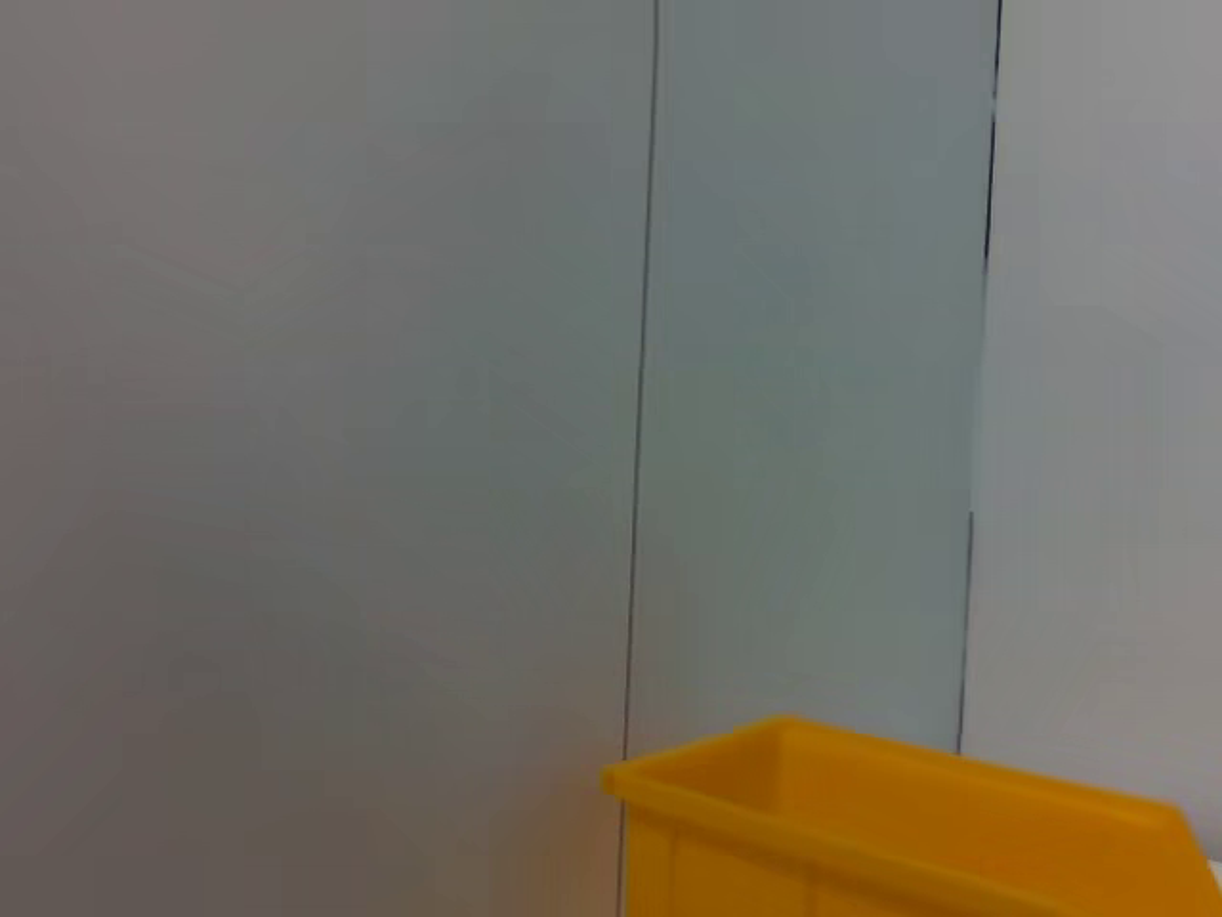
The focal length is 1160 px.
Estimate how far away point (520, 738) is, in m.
0.509
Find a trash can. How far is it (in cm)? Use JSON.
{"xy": [898, 831], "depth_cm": 53.5}
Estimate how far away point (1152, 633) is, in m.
0.811
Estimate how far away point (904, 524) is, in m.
0.801
